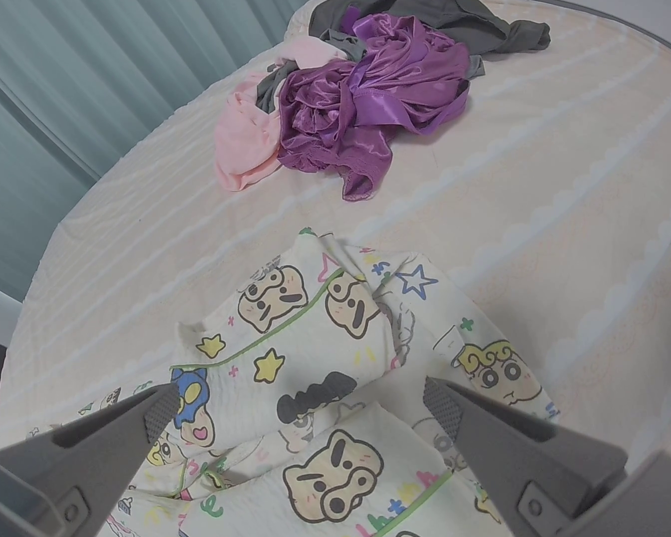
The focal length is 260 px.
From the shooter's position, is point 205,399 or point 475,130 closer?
point 205,399

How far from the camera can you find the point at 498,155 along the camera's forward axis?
20.4cm

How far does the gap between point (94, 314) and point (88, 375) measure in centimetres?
10.8

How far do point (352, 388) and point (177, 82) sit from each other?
59.35 inches

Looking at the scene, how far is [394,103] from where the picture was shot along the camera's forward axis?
215 millimetres

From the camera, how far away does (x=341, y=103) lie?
0.227 m

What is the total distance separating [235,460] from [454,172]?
11.16 inches

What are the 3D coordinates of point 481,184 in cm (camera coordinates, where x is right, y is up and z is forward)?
(12.2, 6.7, 19.6)

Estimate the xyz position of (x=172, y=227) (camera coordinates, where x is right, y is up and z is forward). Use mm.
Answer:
(-237, 60, 328)

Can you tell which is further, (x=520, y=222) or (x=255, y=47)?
(x=255, y=47)

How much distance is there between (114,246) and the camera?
1.268ft

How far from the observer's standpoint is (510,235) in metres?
0.168

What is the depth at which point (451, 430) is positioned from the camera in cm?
8.0

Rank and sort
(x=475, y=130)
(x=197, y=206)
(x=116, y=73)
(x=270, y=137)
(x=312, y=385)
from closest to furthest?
(x=312, y=385), (x=475, y=130), (x=270, y=137), (x=197, y=206), (x=116, y=73)

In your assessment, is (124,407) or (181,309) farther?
(181,309)

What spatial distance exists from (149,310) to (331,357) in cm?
24.2

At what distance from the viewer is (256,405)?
0.449ft

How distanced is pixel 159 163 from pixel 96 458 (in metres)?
0.698

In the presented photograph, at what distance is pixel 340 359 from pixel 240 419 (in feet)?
0.232

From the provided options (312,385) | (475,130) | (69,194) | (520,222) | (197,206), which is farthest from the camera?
(69,194)

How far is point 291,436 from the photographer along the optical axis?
148 millimetres

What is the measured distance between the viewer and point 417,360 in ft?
0.496

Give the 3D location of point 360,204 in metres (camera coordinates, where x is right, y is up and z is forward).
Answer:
(0.023, 0.056, 0.228)
